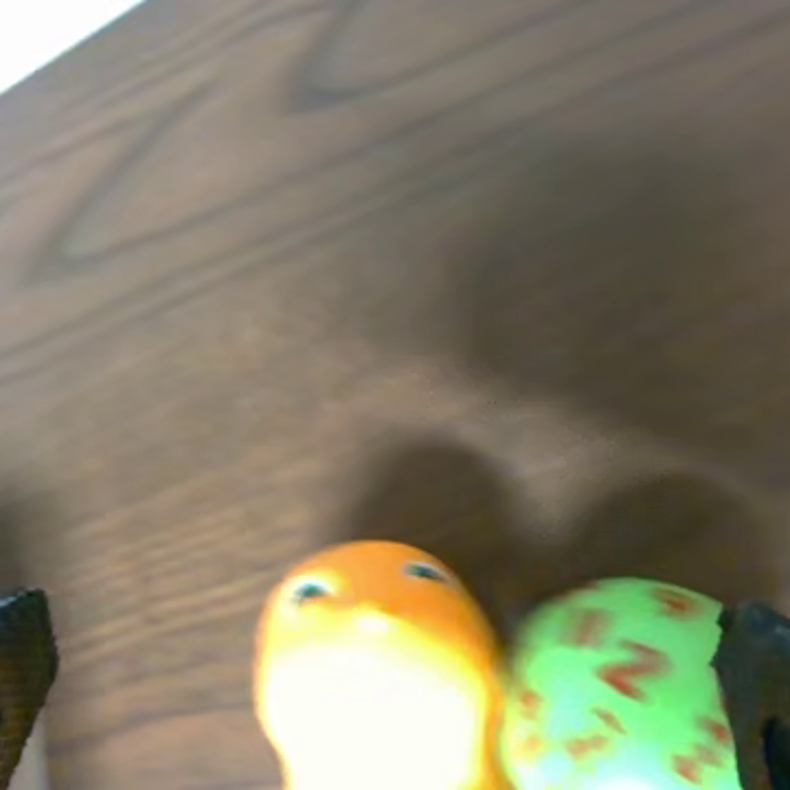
Two claims: the green numbered ball at column 613, row 709 is to the left of the yellow duck at column 378, row 701, or the green numbered ball at column 613, row 709 is to the right of the yellow duck at column 378, row 701, from the camera's view. Which direction appears in the true claim: right or left?
=> Right.
If a robot misplaced the green numbered ball at column 613, row 709 onto the yellow duck at column 378, row 701's location, which direction in the image fixes it, right or left?
=> Right.
